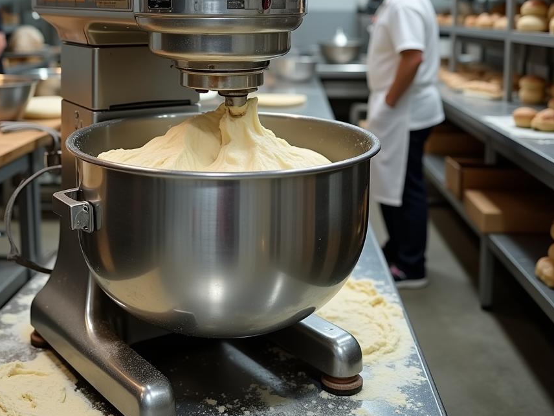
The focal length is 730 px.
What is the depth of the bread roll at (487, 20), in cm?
468.8
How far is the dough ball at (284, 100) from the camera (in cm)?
356.8
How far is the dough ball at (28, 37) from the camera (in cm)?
630.5
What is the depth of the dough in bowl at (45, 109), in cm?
274.8
